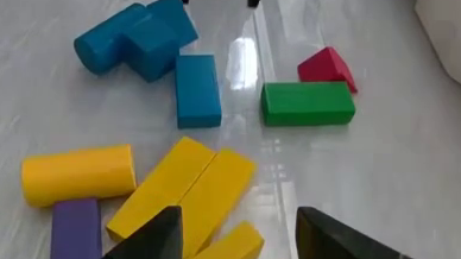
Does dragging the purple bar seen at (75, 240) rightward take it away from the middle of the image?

No

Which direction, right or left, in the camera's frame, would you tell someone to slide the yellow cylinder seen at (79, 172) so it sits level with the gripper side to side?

Right

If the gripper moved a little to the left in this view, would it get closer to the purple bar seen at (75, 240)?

Yes

